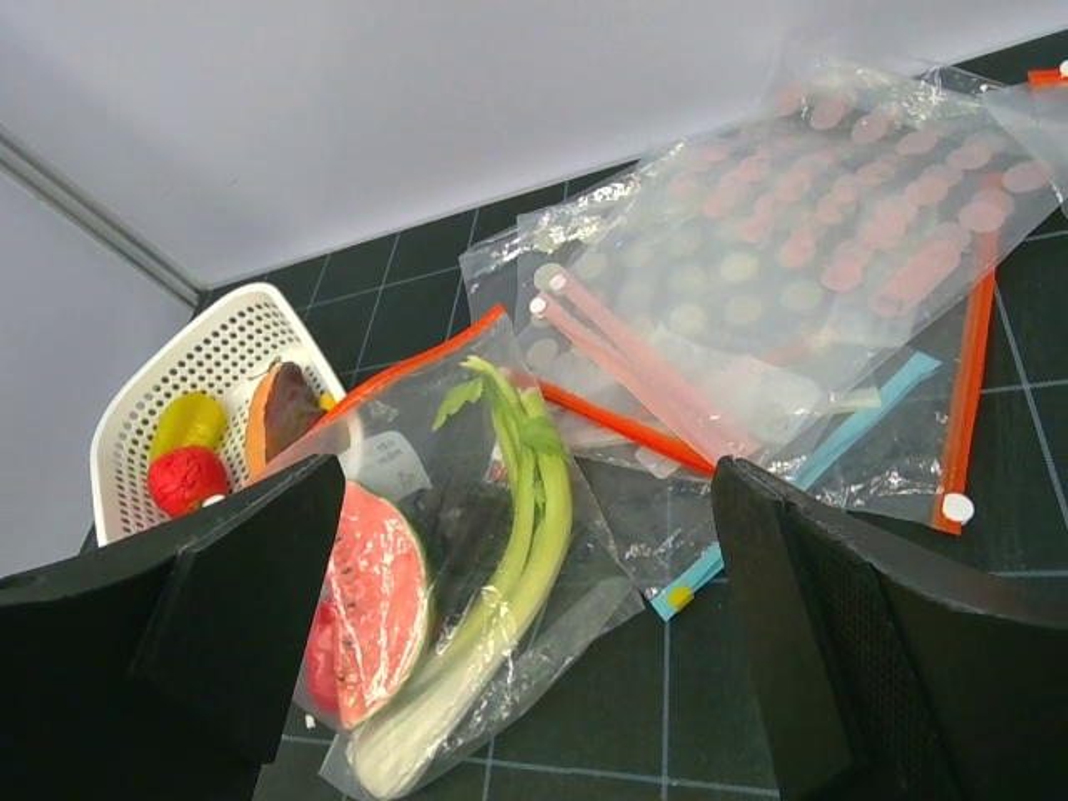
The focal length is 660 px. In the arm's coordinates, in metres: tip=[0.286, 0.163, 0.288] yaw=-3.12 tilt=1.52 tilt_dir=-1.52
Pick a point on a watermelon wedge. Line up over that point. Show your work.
Watermelon wedge: at (376, 574)
Where the gripper would land: (764, 705)
Error right in the image ≈ -0.194 m
Error up in the image ≈ 0.072 m
Image right, in the arm's axes = (cos(yaw), sin(yaw)) = (cos(-3.12), sin(-3.12)) = (-1.000, -0.022)
Image up, in the arm's axes = (-sin(yaw), cos(yaw)) = (0.022, -1.000)
Move = error right · image right + error up · image up = -0.194 · (-1.000, -0.022) + 0.072 · (0.022, -1.000) = (0.196, -0.068) m
New position = tip + move = (0.286, 0.163) + (0.196, -0.068) = (0.482, 0.095) m
Distance to move = √(0.196² + (-0.068)²) = 0.207 m
Lined up before moving (within 0.02 m)? 0.207 ≥ 0.02, so no
